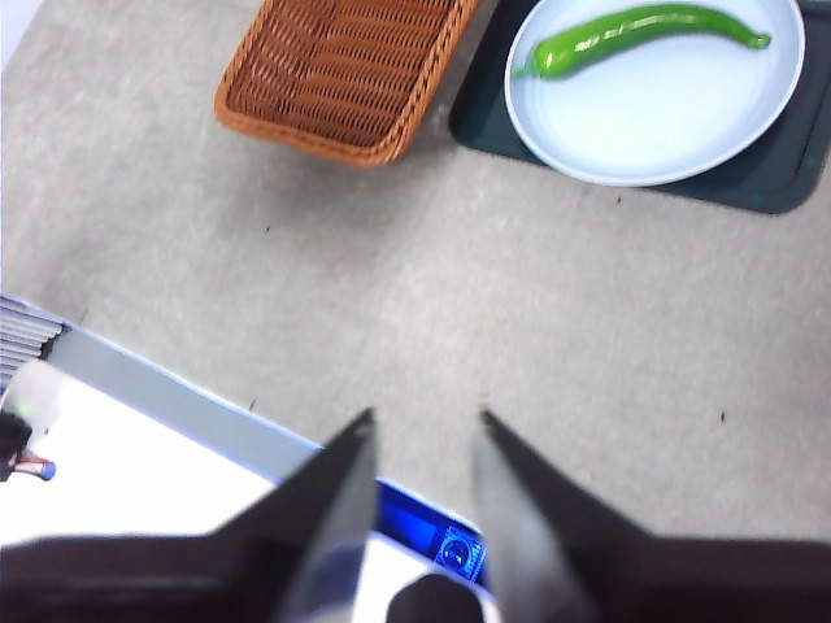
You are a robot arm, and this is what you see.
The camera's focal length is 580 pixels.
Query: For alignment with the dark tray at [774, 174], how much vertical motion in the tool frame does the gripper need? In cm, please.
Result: 1.5 cm up
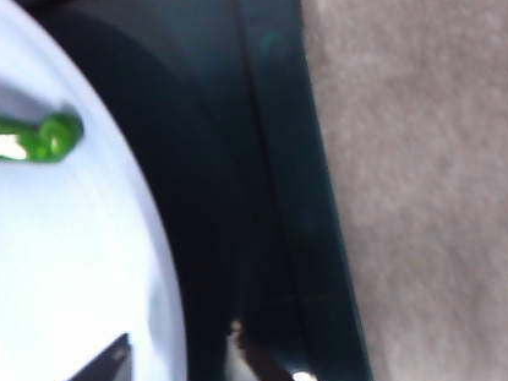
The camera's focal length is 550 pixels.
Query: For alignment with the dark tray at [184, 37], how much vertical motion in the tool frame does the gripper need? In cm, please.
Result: 7.0 cm up
